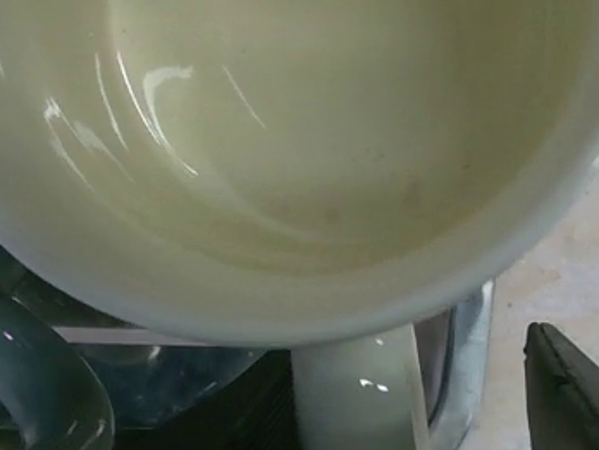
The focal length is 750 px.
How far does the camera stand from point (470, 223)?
0.298ft

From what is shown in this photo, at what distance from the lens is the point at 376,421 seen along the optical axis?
0.330 ft

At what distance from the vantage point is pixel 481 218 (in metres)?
0.090

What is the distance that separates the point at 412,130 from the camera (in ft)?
0.398

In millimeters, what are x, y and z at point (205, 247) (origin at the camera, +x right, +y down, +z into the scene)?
(-12, 3, 103)

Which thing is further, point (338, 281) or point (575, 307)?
point (575, 307)

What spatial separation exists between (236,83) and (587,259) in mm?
105

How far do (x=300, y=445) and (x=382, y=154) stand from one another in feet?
0.157

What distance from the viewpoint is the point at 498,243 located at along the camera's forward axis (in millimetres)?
87

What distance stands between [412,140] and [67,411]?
0.269 feet

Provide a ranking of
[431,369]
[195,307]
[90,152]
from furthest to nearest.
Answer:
[431,369], [90,152], [195,307]

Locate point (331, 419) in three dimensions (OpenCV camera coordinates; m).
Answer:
(0.005, 0.026, 0.101)

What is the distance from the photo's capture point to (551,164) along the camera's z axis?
86 mm

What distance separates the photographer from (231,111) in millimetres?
126

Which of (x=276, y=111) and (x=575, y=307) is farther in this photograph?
(x=575, y=307)

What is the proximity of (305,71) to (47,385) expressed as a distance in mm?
77

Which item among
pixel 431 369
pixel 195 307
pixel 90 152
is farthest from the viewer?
pixel 431 369

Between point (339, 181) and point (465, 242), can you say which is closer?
point (465, 242)

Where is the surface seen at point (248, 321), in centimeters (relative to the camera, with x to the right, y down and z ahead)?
(-0.6, 1.1, 8.9)

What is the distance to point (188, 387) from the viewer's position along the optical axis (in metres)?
0.184

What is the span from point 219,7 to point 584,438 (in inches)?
3.51

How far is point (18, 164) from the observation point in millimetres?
96

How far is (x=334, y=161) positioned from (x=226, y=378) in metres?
0.081
